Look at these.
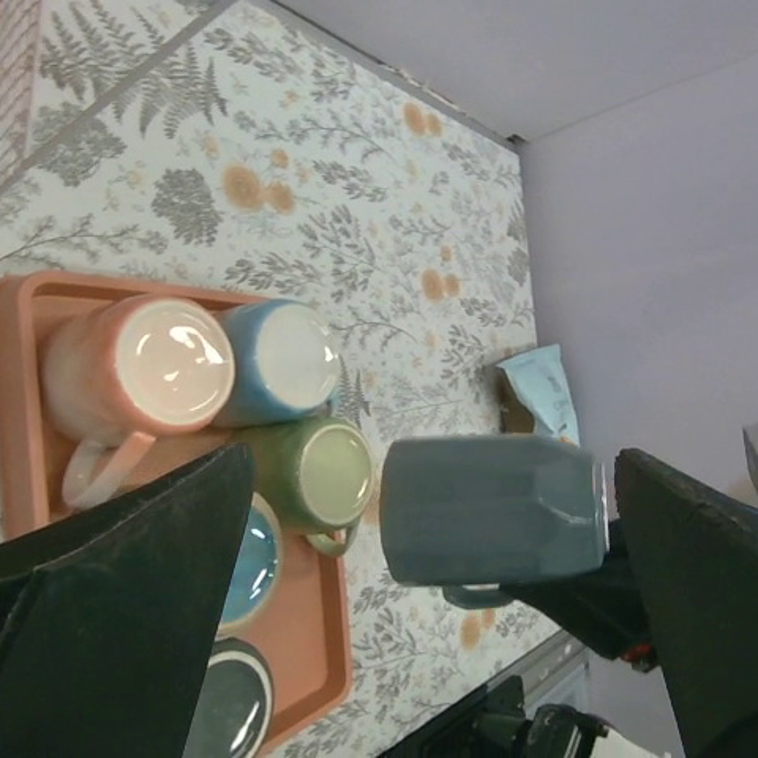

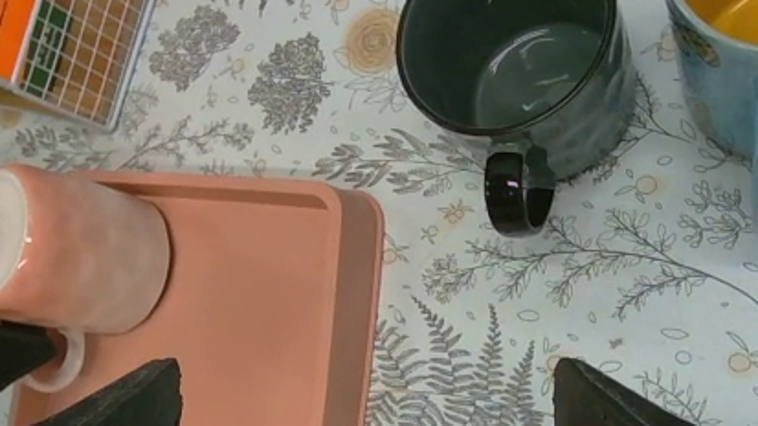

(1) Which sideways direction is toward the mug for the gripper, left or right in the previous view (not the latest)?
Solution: left
